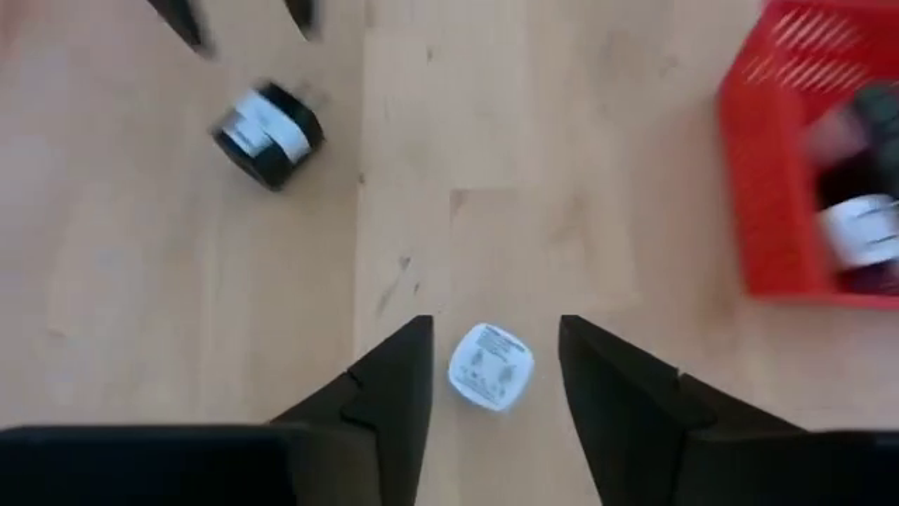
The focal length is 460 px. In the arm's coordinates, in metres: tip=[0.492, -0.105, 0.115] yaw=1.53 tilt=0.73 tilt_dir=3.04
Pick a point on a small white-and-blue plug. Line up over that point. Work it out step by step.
Small white-and-blue plug: pixel (490, 367)
Where the gripper would land: (470, 369)
Offset right in the picture ≈ 0.008 m
Offset up in the picture ≈ 0.001 m
Picture right, in the arm's axes = (cos(yaw), sin(yaw)) = (cos(1.53), sin(1.53)) = (0.041, 0.999)
Picture up, in the arm's axes = (-sin(yaw), cos(yaw)) = (-0.999, 0.041)
Move = offset right × picture right + offset up × picture up = 0.008 × (0.041, 0.999) + 0.001 × (-0.999, 0.041) = (-0.001, 0.008) m
New position = tip + move = (0.492, -0.105) + (-0.001, 0.008) = (0.491, -0.097) m
Distance to move = √((-0.001)² + 0.008²) = 0.008 m
Already lined up (within 0.02 m)? 0.008 < 0.02, so yes
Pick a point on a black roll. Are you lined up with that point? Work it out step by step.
Black roll: pixel (268, 135)
Where the gripper would land: (470, 369)
Offset right in the picture ≈ -0.088 m
Offset up in the picture ≈ 0.100 m
Picture right, in the arm's axes = (cos(yaw), sin(yaw)) = (cos(1.53), sin(1.53)) = (0.041, 0.999)
Picture up, in the arm's axes = (-sin(yaw), cos(yaw)) = (-0.999, 0.041)
Move = offset right × picture right + offset up × picture up = -0.088 × (0.041, 0.999) + 0.100 × (-0.999, 0.041) = (-0.104, -0.084) m
New position = tip + move = (0.492, -0.105) + (-0.104, -0.084) = (0.388, -0.189) m
Distance to move = √((-0.104)² + (-0.084)²) = 0.134 m
Lined up (within 0.02 m)? 0.134 ≥ 0.02, so no
